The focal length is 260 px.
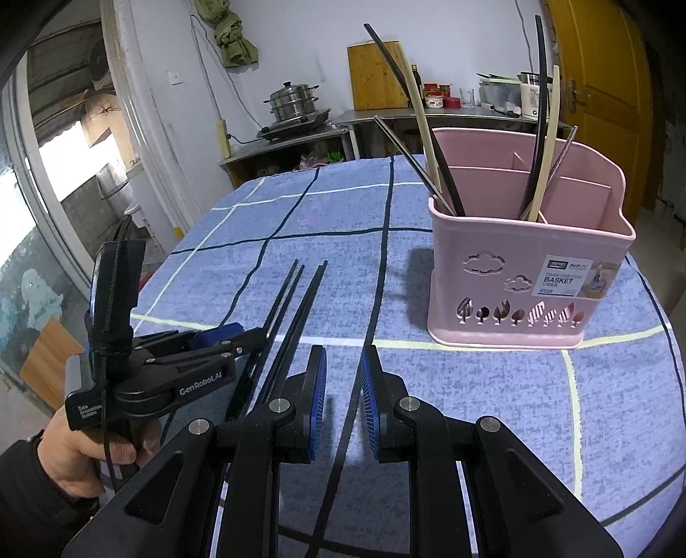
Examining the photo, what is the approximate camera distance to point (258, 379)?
0.21 meters

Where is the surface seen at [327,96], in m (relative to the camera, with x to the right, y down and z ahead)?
(-0.084, -1.188, 1.320)

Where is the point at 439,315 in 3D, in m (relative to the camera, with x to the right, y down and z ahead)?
(0.074, 0.020, 0.189)

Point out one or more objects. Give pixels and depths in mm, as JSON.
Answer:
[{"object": "pink basket", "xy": [528, 275], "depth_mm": 131}, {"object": "chopsticks", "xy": [303, 311], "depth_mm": 254}]

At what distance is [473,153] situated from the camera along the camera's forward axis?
170 millimetres

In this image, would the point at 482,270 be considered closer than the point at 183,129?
Yes

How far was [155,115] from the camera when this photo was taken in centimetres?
80.2

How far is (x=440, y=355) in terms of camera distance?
0.19 metres

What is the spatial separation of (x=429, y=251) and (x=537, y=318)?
0.14 meters

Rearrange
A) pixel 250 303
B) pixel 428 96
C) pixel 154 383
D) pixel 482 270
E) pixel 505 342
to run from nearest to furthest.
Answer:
pixel 154 383 < pixel 482 270 < pixel 505 342 < pixel 250 303 < pixel 428 96

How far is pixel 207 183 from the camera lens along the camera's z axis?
1.20 meters

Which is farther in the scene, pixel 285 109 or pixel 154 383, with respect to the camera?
pixel 285 109

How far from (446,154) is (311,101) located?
1.34 m

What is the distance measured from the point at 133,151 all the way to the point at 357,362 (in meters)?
2.88

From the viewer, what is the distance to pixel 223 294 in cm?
30.4

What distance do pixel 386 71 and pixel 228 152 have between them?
100.7 centimetres

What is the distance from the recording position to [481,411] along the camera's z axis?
146 millimetres

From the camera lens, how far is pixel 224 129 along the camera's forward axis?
1.16 metres
